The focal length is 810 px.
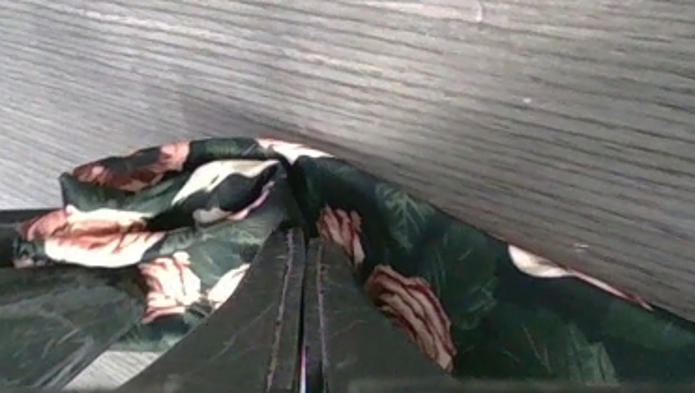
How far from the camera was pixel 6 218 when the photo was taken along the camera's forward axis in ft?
0.500

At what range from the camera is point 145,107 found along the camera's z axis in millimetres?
175

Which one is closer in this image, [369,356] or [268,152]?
[369,356]

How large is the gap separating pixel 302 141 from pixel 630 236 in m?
0.061

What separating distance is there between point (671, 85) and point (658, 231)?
0.070 ft

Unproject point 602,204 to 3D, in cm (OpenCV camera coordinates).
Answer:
(3.6, 0.1, 11.6)

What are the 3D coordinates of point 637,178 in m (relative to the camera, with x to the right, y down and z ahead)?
(0.039, -0.002, 0.111)

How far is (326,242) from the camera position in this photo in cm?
13.9

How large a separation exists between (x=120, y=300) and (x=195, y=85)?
45mm

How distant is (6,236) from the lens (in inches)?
5.83

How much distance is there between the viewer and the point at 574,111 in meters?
0.112

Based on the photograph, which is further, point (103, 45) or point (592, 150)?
point (103, 45)

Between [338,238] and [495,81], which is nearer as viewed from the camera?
[495,81]

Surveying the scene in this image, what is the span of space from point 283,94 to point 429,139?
0.102 ft

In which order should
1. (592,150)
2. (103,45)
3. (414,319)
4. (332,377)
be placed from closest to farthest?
(332,377) < (592,150) < (414,319) < (103,45)

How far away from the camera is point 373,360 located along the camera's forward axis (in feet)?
0.292

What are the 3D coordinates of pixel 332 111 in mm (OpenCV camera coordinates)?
(-3, -15, 141)

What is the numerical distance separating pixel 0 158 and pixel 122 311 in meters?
0.107

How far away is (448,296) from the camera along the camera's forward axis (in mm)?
131

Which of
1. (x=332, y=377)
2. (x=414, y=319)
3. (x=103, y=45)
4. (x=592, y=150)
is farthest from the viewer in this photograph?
(x=103, y=45)

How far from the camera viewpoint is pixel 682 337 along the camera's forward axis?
0.373 ft

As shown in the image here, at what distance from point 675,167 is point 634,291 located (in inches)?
0.85

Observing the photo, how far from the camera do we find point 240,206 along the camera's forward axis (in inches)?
5.61
